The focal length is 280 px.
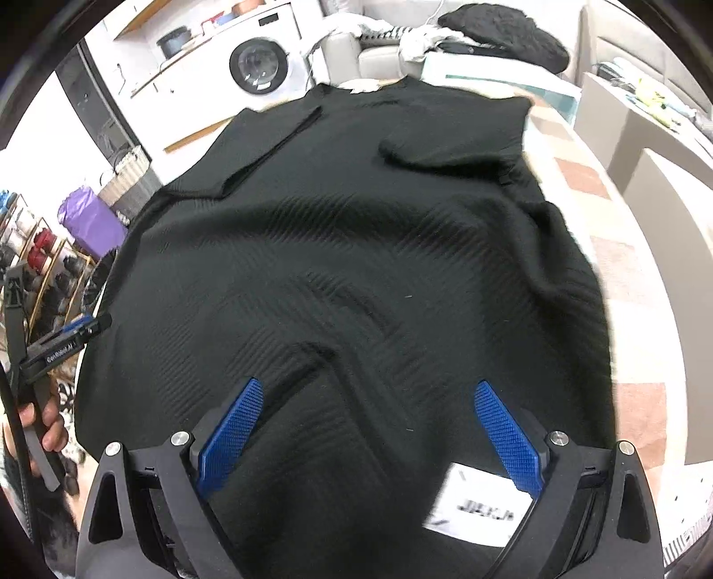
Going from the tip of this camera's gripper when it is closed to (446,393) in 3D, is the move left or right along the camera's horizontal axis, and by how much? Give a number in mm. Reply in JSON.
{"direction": "right", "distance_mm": 44}

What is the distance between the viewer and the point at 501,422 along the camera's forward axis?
8.4cm

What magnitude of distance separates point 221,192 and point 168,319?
0.170 meters

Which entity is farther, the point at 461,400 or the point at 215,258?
the point at 215,258

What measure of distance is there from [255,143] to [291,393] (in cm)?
37.9

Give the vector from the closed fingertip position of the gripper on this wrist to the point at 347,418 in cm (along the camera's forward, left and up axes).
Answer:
(1.8, 1.3, -2.6)

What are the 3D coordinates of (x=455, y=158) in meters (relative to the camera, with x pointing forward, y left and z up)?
(0.220, -0.082, 0.142)

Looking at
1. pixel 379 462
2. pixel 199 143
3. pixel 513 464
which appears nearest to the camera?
pixel 513 464

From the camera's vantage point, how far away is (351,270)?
194 mm

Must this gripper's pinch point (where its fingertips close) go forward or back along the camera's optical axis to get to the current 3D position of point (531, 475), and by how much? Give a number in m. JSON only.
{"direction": "back", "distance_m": 0.070}

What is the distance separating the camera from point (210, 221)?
24.0 cm

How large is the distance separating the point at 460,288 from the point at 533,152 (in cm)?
24.0

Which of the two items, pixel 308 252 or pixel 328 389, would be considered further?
pixel 308 252

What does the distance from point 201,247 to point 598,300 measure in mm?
346

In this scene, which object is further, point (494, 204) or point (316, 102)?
point (316, 102)

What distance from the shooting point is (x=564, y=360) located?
132mm

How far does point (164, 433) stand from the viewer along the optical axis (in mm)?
168

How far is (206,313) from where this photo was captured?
0.207 m

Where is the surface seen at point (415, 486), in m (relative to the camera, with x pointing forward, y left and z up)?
(0.124, -0.026, -0.096)

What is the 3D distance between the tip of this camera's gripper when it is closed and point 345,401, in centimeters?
3.2

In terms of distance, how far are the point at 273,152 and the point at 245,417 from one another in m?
0.349

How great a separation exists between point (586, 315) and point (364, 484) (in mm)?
159

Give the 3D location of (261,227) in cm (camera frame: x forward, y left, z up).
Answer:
(22.8, 9.7, 7.4)

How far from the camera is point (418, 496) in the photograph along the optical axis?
12.1 cm

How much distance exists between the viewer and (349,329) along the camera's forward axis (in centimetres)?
17.3

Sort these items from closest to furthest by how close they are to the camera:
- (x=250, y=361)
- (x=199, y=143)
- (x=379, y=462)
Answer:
(x=379, y=462) → (x=250, y=361) → (x=199, y=143)

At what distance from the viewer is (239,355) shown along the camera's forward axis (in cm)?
17.9
